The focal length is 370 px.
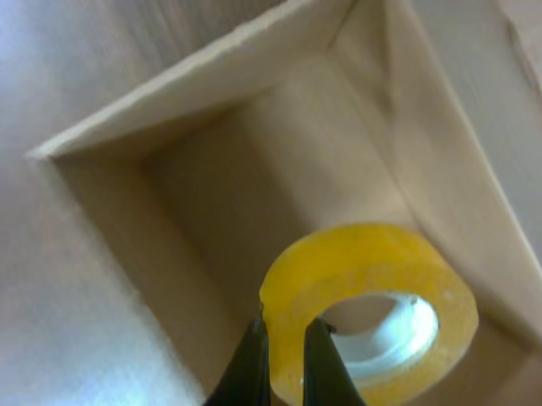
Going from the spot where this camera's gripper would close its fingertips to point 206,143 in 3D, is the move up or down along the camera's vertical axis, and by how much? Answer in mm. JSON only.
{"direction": "up", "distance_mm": 71}

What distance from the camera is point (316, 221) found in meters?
0.231

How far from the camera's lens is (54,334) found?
9.40 inches

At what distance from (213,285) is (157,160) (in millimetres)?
85

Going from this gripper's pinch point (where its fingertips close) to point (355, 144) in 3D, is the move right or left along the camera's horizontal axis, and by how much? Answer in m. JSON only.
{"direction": "right", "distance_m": 0.048}

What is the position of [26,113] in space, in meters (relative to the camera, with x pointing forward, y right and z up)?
(0.222, -0.144, 0.053)

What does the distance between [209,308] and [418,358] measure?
0.496 feet

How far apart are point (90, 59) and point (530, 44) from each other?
25.4 centimetres

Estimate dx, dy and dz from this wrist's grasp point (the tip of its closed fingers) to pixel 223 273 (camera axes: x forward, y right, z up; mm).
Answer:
(139, -35, -10)

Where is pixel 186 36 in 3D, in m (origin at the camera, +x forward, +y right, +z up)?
(0.218, -0.049, 0.098)

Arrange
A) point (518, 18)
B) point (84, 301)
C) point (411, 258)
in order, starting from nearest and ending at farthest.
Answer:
point (411, 258), point (518, 18), point (84, 301)

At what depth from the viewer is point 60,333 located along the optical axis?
0.783ft

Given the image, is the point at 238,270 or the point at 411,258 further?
the point at 238,270

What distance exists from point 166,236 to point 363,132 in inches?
5.32

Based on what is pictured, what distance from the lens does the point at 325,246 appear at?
0.094 metres

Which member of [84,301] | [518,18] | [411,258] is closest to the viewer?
[411,258]

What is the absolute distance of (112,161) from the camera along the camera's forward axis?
0.664 feet

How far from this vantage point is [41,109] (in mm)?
222

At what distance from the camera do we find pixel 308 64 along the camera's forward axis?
219mm

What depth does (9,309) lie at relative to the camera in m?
0.236

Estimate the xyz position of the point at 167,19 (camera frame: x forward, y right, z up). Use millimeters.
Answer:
(217, -60, 108)

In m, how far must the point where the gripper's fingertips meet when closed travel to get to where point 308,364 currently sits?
0.025

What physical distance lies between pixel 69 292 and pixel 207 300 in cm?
8.8

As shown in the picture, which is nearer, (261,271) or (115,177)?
(115,177)

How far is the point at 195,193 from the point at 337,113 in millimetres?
100

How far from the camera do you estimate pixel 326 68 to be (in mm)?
220

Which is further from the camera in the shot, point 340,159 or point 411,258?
point 340,159
